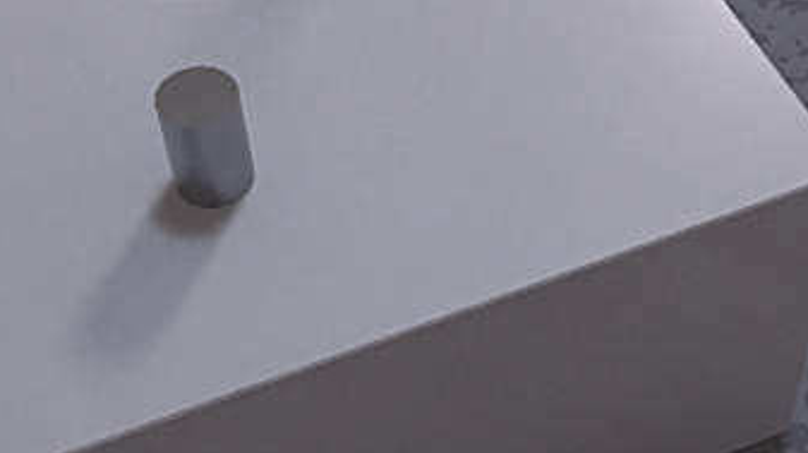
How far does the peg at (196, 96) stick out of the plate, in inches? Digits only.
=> 0.7
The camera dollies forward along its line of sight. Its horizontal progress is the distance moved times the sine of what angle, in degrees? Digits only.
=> 39
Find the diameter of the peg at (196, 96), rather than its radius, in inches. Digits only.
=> 0.5
